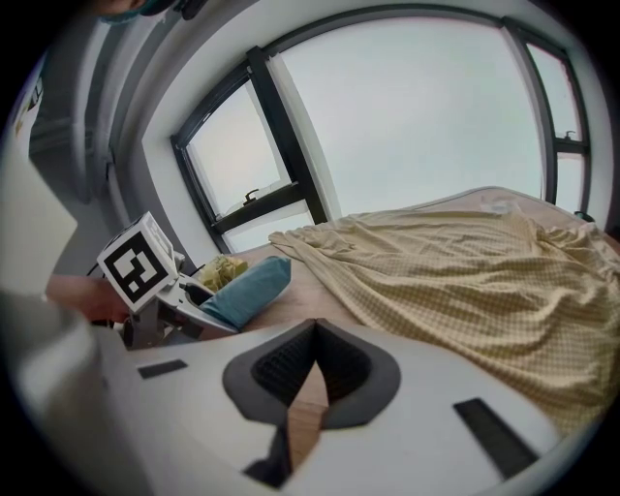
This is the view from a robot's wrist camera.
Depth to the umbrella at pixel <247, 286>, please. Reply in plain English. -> I'd estimate 19.8 centimetres.
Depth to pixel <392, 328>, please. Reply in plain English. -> I'd estimate 12.2 centimetres.
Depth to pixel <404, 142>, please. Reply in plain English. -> I'd estimate 56.6 centimetres.
